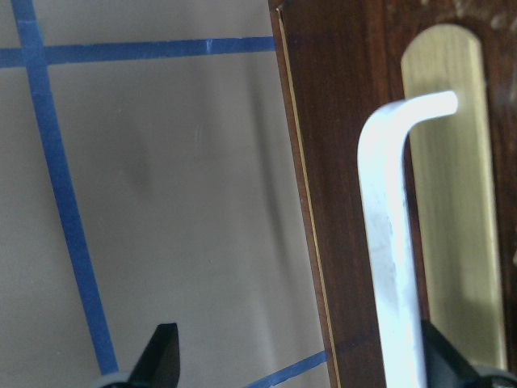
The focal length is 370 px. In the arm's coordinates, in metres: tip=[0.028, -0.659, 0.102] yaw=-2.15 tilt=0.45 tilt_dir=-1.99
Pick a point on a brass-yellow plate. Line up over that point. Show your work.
Brass-yellow plate: at (452, 209)
Going straight down, the gripper lands at: (214, 275)
Error right in the picture ≈ 0.055 m
Error up in the picture ≈ 0.051 m
Picture right, in the arm's axes = (cos(yaw), sin(yaw)) = (cos(-2.15), sin(-2.15)) = (-0.547, -0.837)
Picture up, in the arm's axes = (-sin(yaw), cos(yaw)) = (0.837, -0.547)
Move = error right * picture right + error up * picture up = 0.055 * (-0.547, -0.837) + 0.051 * (0.837, -0.547) = (0.013, -0.074) m
New position = tip + move = (0.028, -0.659) + (0.013, -0.074) = (0.041, -0.733) m
Distance to move = sqrt(0.013^2 + (-0.074)^2) = 0.075 m
Lined up before moving (within 0.02 m)? 0.075 >= 0.02, so no
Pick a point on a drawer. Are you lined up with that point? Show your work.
Drawer: at (339, 202)
Going straight down, the gripper lands at: (214, 275)
Error right in the picture ≈ 0.069 m
Error up in the picture ≈ 0.048 m
Picture right, in the arm's axes = (cos(yaw), sin(yaw)) = (cos(-2.15), sin(-2.15)) = (-0.547, -0.837)
Picture up, in the arm's axes = (-sin(yaw), cos(yaw)) = (0.837, -0.547)
Move = error right * picture right + error up * picture up = 0.069 * (-0.547, -0.837) + 0.048 * (0.837, -0.547) = (0.002, -0.084) m
New position = tip + move = (0.028, -0.659) + (0.002, -0.084) = (0.030, -0.743) m
Distance to move = sqrt(0.002^2 + (-0.084)^2) = 0.084 m
Lined up (within 0.02 m)? 0.084 >= 0.02, so no
